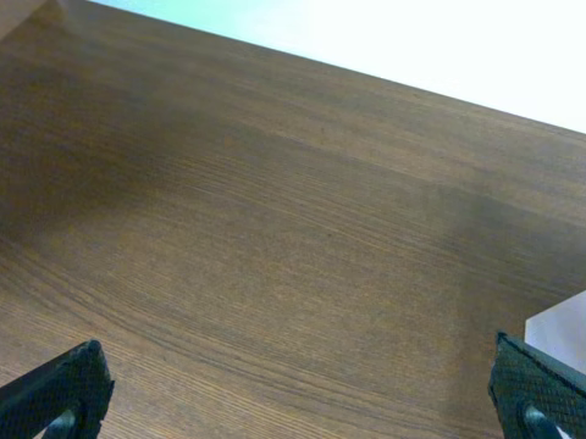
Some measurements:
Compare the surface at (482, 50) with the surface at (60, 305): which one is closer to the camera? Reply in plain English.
Looking at the surface at (482, 50) and the surface at (60, 305), the camera sits closer to the surface at (60, 305).

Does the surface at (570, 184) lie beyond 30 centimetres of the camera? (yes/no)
yes

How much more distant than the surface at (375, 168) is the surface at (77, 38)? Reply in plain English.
The additional distance from the camera to the surface at (77, 38), beyond the surface at (375, 168), is 11.0 centimetres.

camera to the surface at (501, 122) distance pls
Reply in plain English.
The photo places the surface at (501, 122) at a depth of 50.2 centimetres.

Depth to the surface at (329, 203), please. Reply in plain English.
The surface at (329, 203) sits 43.8 centimetres from the camera.

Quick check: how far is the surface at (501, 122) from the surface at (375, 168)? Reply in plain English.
The surface at (501, 122) and the surface at (375, 168) sit about 18.9 centimetres from each other.

